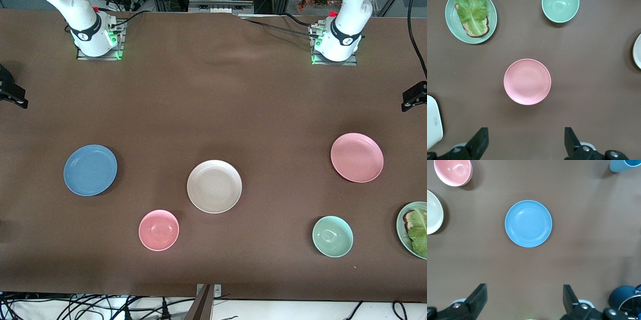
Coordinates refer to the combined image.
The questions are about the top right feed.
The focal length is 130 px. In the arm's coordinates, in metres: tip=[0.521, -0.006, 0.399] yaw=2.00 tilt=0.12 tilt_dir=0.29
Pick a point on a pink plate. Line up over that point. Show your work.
Pink plate: pixel (527, 81)
Going straight down, the gripper lands at: (534, 76)
Offset right in the picture ~ -0.030 m
Offset up in the picture ~ -0.023 m
Picture right, in the arm's axes = (cos(yaw), sin(yaw)) = (cos(2.00), sin(2.00)) = (-0.416, 0.909)
Picture up, in the arm's axes = (-sin(yaw), cos(yaw)) = (-0.909, -0.416)
Move = offset right * picture right + offset up * picture up = -0.030 * (-0.416, 0.909) + (-0.023) * (-0.909, -0.416) = (0.033, -0.018) m
Goal = tip + move = (0.521, -0.006) + (0.033, -0.018) = (0.554, -0.024) m
Distance to move = sqrt(0.033**2 + (-0.018)**2) = 0.038 m
Lined up already (within 0.02 m)? 0.038 >= 0.02, so no
